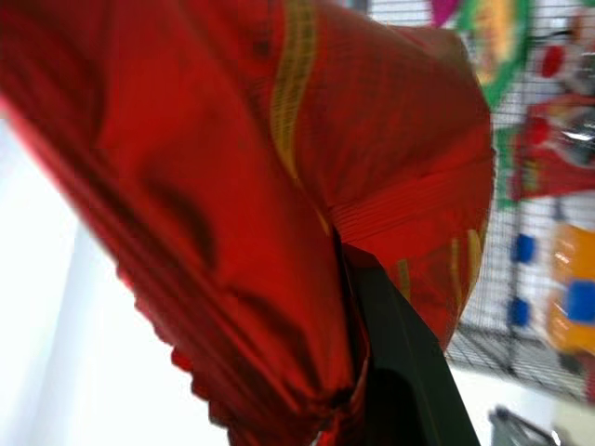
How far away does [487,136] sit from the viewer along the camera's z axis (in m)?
0.128

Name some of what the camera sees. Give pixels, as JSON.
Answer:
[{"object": "red foil", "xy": [214, 186]}]

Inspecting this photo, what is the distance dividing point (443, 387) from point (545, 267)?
0.370 m

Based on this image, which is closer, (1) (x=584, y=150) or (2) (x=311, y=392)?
(2) (x=311, y=392)

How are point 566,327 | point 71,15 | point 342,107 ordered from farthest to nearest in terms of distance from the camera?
point 566,327 → point 342,107 → point 71,15

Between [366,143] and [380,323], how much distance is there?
5.0 centimetres

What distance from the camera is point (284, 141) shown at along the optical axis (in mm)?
81

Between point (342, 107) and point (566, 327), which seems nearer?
point (342, 107)

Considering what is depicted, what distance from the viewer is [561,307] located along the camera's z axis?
1.112ft

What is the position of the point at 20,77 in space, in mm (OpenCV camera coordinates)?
(-48, -26, 63)

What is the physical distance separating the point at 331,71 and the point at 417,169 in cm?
4.6

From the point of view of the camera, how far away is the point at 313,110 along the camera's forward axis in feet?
0.279

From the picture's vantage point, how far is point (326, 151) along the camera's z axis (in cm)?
9.2

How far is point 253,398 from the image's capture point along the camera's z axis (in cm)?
6.8

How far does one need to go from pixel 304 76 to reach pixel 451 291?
0.086 metres

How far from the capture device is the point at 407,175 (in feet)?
0.368

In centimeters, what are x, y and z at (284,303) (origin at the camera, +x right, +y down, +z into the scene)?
(-0.2, 1.4, 6.5)

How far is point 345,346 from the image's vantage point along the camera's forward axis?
0.222 ft
